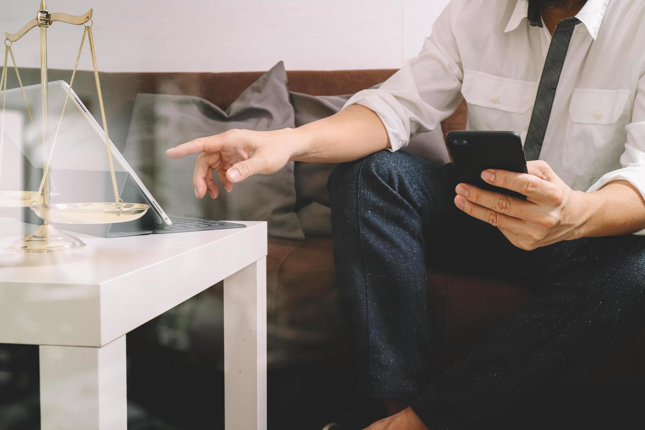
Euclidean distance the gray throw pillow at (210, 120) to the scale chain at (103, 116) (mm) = 487
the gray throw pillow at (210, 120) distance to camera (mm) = 1029
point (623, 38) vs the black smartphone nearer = black smartphone
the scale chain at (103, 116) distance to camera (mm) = 547
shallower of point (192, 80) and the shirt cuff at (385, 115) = shirt cuff at (385, 115)
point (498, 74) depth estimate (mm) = 888
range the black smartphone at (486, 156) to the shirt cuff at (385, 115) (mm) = 248
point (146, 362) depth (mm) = 873
